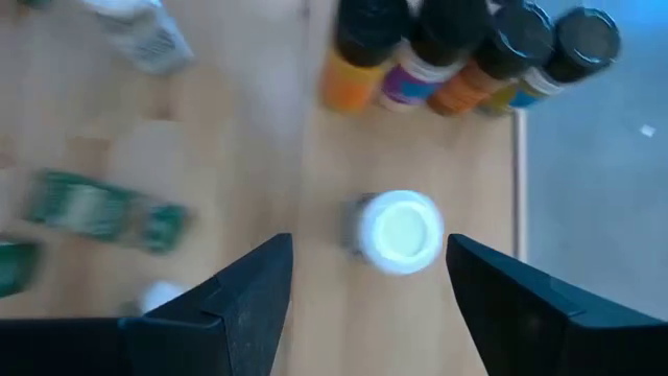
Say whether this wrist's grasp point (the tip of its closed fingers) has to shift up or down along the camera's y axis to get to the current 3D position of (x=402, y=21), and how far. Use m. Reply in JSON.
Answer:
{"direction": "up", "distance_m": 0.110}

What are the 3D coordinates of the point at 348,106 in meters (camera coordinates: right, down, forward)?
(0.006, -0.067, 0.269)

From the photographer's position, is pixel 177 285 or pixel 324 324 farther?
pixel 177 285

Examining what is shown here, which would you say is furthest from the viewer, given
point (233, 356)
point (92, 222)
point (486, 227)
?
point (486, 227)

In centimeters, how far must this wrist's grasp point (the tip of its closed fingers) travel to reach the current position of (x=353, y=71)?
13.5

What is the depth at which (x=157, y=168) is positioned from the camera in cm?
30.7

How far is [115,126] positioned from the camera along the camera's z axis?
0.999ft

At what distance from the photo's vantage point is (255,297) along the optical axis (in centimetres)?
7.2

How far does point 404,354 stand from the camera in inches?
11.00

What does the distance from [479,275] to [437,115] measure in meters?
0.239

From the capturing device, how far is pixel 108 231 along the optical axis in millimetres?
257

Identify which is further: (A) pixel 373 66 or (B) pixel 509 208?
(B) pixel 509 208

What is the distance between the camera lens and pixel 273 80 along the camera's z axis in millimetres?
329

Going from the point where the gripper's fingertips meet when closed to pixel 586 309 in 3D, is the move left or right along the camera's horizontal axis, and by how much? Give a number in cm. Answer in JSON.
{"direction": "right", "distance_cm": 3.3}

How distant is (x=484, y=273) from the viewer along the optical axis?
8.2cm

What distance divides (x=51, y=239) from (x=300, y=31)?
0.294 metres

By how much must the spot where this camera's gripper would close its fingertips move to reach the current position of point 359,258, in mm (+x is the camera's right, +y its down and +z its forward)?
(5, 38, 172)

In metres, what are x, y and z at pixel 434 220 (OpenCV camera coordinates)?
(0.050, 0.016, 0.180)

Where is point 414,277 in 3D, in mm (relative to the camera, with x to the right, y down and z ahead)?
(63, 74, 286)

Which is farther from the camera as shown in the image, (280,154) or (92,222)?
(280,154)

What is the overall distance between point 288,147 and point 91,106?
0.181 meters

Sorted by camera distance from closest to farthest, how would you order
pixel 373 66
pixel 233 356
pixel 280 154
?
pixel 233 356 < pixel 373 66 < pixel 280 154

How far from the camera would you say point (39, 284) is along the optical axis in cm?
28.4

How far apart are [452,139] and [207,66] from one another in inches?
9.42

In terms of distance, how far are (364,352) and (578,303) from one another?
0.791ft

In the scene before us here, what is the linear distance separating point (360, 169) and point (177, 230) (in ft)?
0.525

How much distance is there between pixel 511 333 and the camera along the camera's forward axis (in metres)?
0.073
